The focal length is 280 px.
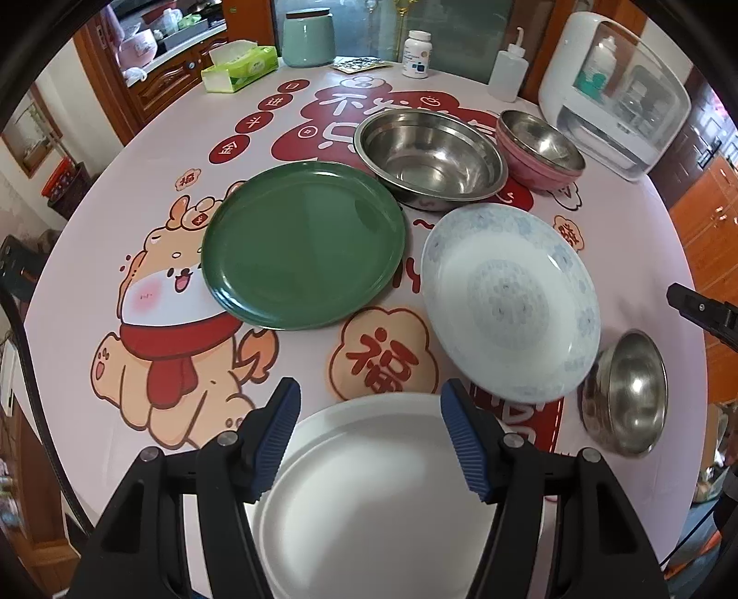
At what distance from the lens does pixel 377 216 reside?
0.240 meters

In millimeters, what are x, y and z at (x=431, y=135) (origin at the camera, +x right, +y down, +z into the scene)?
(73, -201, 270)

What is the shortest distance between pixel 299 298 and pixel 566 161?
354 mm

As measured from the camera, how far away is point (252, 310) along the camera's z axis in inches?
8.05

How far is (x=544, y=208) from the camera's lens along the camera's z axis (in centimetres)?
27.9

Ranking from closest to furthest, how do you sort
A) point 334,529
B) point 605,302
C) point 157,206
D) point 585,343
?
point 334,529 → point 585,343 → point 605,302 → point 157,206

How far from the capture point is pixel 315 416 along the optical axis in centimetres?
17.4

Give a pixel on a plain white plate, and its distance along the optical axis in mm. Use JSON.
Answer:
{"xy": [382, 497], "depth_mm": 171}

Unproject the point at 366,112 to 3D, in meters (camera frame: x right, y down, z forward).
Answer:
(-0.001, -0.286, 0.332)

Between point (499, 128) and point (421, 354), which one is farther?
point (499, 128)

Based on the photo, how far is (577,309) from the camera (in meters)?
0.213

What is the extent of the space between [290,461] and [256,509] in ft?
0.153

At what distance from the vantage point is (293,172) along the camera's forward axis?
254 mm

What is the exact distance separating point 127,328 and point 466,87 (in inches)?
25.83

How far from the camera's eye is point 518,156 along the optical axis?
0.243 meters

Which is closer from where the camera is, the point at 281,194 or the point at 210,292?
the point at 210,292

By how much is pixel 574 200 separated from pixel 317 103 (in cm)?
40.1

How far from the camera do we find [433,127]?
0.266 meters
